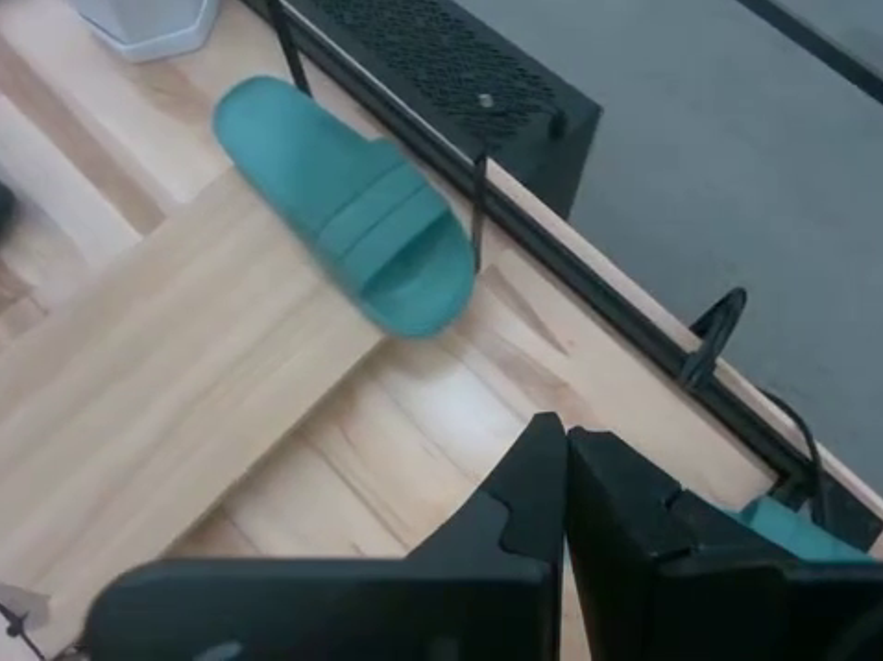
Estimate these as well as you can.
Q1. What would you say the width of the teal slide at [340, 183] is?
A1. ~3.8 inches.

